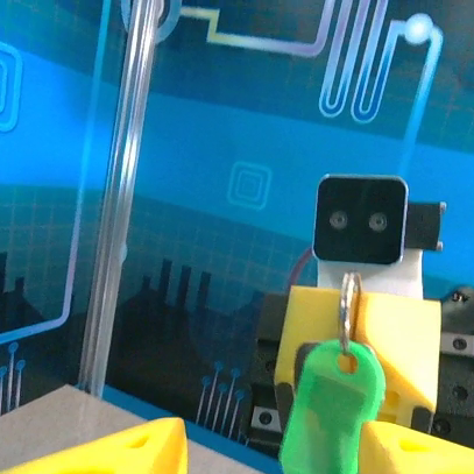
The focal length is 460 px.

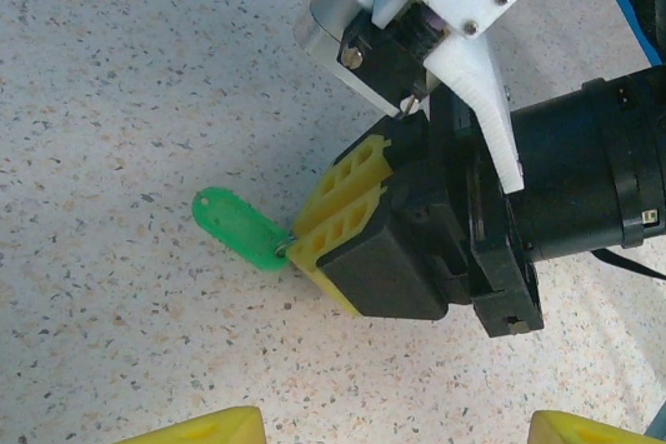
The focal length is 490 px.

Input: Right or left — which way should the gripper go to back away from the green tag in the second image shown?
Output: Right.
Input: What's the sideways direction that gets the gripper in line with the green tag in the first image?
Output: Right.
